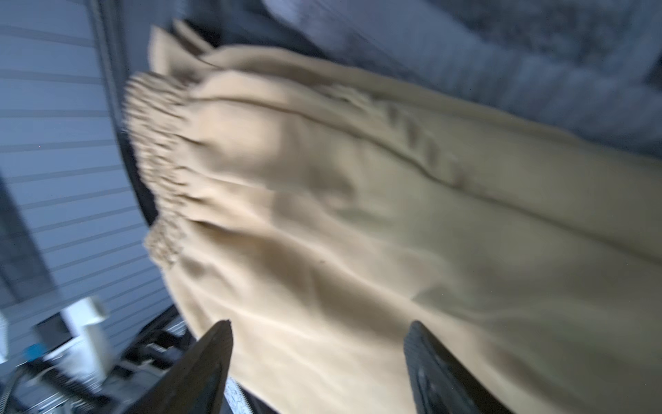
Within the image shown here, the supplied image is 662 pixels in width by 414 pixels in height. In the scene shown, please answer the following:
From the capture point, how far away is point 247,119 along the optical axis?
0.352ft

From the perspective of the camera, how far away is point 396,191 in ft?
0.295

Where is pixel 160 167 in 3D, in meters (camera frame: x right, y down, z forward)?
(-0.096, -0.020, 0.140)

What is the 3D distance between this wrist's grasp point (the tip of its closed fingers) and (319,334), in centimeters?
3.6

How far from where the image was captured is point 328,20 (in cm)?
9.7

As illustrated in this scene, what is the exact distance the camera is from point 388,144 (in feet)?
0.293

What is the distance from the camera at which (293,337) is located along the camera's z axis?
0.142 m

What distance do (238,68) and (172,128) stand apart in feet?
0.155

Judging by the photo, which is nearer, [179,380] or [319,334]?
[179,380]

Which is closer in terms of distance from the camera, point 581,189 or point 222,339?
point 581,189

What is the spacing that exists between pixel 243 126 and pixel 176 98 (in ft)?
0.147

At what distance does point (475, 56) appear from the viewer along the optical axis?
0.217 feet

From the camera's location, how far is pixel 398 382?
115 millimetres

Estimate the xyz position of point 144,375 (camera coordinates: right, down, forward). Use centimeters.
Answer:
(-16.9, 15.7, 22.4)

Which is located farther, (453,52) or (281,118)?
(281,118)

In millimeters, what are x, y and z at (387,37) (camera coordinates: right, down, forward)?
(24, -55, 82)

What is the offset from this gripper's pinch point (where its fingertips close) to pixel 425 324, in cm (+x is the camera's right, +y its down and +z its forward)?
(4.6, -0.2, 0.3)

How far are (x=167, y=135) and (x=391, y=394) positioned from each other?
6.95 inches

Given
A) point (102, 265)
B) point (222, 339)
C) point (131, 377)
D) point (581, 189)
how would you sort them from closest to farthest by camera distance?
point (581, 189) → point (222, 339) → point (131, 377) → point (102, 265)

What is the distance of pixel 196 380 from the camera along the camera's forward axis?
0.069 metres

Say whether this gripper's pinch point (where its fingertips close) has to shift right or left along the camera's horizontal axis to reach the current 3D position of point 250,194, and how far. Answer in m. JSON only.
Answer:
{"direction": "left", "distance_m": 0.035}

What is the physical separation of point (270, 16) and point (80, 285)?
0.812 meters

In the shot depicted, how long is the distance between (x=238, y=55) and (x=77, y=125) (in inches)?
20.97

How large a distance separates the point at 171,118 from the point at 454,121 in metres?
0.134

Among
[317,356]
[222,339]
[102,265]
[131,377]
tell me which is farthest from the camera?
[102,265]

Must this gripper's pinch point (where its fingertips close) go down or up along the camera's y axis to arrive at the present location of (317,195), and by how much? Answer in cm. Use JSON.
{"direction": "up", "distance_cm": 5.3}

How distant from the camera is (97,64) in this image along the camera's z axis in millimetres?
416
